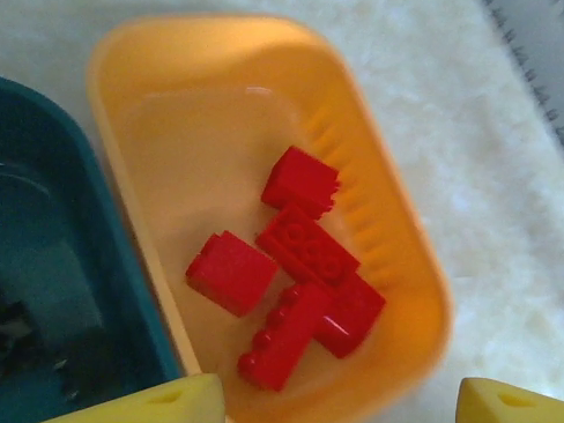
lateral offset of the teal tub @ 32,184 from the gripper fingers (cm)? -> 17.2 centimetres to the left
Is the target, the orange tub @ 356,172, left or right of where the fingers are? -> right
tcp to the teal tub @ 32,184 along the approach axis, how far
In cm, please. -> roughly 16.7 centimetres
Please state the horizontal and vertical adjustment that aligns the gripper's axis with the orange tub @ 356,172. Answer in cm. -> 1.1 centimetres to the right, 2.9 centimetres down
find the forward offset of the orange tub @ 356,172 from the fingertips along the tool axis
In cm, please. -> roughly 23.6 centimetres
